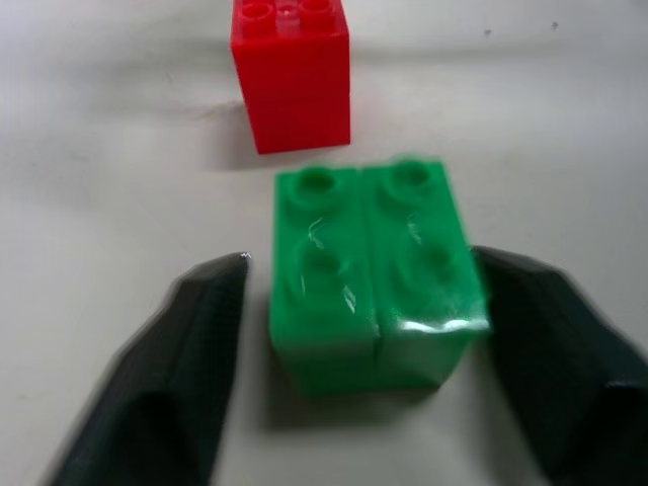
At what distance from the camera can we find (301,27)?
104 millimetres

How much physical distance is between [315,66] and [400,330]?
7.7cm

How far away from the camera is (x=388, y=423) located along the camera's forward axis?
3.27 inches

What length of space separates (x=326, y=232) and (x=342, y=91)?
5.9cm

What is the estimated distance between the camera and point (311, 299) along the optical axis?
68 millimetres

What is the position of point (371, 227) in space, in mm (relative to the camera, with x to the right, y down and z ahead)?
(9, -3, 76)

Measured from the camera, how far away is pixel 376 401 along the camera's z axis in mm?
86

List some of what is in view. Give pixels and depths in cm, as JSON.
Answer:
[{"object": "green cube", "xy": [370, 285], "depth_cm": 6.9}]

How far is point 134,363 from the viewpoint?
0.064 metres

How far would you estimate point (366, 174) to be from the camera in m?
0.083

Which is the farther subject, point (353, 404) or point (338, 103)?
point (338, 103)

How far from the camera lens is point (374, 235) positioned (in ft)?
0.246

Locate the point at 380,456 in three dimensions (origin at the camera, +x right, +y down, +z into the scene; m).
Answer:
(0.011, 0.043, 0.080)

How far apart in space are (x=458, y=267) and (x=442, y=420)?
3.5cm

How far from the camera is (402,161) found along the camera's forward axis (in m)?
0.084

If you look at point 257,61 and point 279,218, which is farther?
point 257,61
